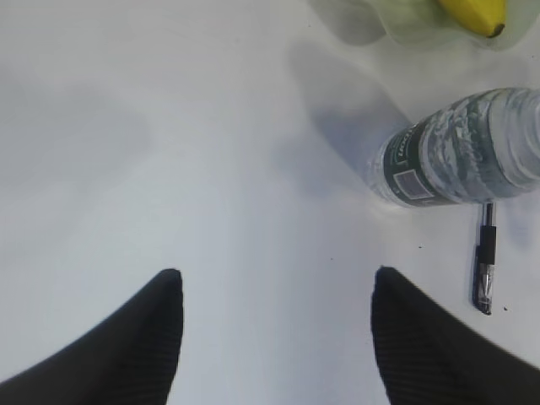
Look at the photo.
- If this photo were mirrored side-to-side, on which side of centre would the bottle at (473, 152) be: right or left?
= left
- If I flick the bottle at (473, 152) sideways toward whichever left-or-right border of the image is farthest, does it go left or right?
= left
